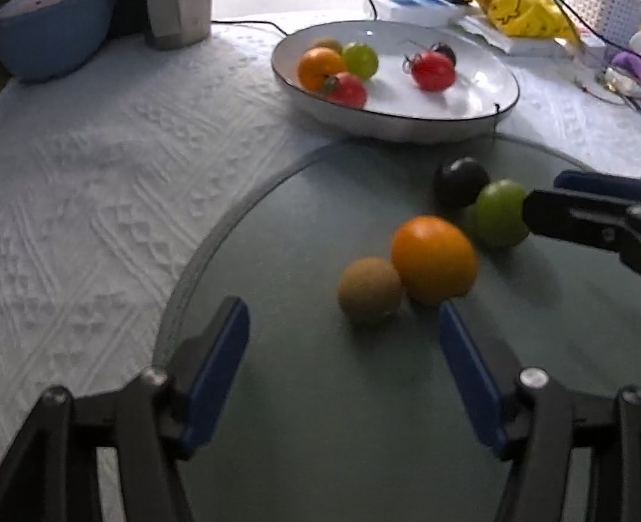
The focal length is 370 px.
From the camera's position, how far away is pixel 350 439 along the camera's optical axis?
118 mm

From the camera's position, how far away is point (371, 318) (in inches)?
5.14

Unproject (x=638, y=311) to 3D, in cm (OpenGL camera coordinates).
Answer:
(17.0, -3.5, -14.2)

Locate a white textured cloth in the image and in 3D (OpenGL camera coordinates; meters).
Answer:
(73, 185), at (-0.150, 0.040, -0.183)

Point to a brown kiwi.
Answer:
(371,290)

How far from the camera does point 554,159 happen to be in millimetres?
211

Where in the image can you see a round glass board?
(319,425)

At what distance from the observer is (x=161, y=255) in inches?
6.32

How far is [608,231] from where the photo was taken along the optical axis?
0.097 m

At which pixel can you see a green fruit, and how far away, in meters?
[500, 212], 0.144 meters

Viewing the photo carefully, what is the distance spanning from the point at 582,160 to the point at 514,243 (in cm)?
14.1

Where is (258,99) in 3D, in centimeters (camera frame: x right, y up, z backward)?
(-4.5, 11.3, -24.0)

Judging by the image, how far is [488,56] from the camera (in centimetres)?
24.1

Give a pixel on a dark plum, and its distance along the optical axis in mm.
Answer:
[458, 182], 162 mm

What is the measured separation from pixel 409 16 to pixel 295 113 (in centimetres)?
22.6

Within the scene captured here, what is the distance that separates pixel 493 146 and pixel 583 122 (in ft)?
0.429

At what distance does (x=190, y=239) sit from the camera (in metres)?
0.167

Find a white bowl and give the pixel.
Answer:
(474, 107)

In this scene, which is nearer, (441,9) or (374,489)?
(374,489)

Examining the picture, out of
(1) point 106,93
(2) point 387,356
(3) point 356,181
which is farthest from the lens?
(1) point 106,93

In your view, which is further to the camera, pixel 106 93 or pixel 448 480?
pixel 106 93

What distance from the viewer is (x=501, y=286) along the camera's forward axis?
6.08 inches

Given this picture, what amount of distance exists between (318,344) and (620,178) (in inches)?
5.83
